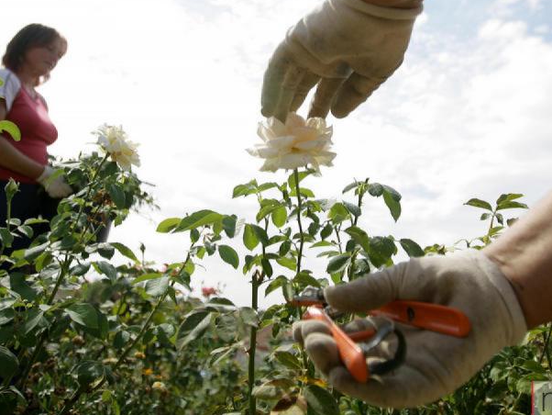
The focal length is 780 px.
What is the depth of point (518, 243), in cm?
70.6
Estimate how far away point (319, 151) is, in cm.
91.9
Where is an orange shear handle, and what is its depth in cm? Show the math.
Location: (426, 317)
Edge pixels: (370, 310), (469, 325)
Apparent size = sqrt((469 - 370)^2 + (325 - 310)^2) = 100 px
True size: about 9.0 cm
Distance from the camera = focal length * true size / apparent size = 780 * 9.0 / 100 = 70.2 cm
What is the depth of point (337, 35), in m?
0.97
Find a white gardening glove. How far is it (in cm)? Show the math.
Location: (424, 345)
Edge pixels: (315, 364), (515, 296)
Apparent size = sqrt((515 - 315)^2 + (364 - 296)^2) = 211 px
True size: about 18.7 cm
Distance from the camera = focal length * true size / apparent size = 780 * 18.7 / 211 = 69.1 cm
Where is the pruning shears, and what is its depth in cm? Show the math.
Location: (376, 336)
Edge pixels: (303, 318), (469, 329)
Apparent size = sqrt((469 - 303)^2 + (329 - 318)^2) = 166 px
True size: about 15.2 cm
Distance from the camera = focal length * true size / apparent size = 780 * 15.2 / 166 = 71.4 cm
